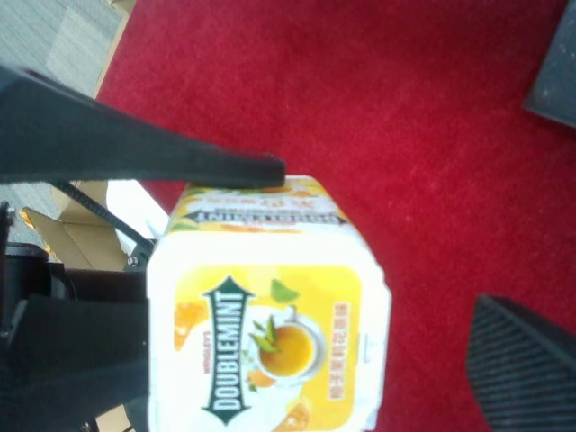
Less than 30 inches between the lens and the surface at x=362, y=76? Return JSON.
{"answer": true}
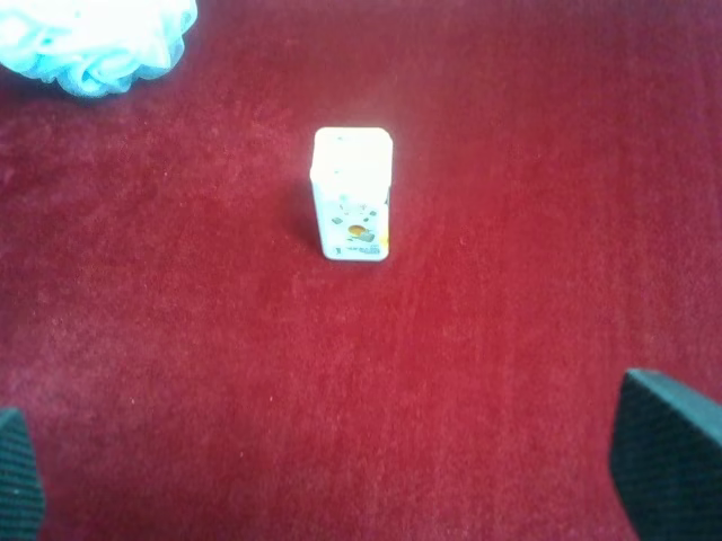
Less than 28 inches between the lens and the surface at x=119, y=351? Return JSON.
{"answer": true}
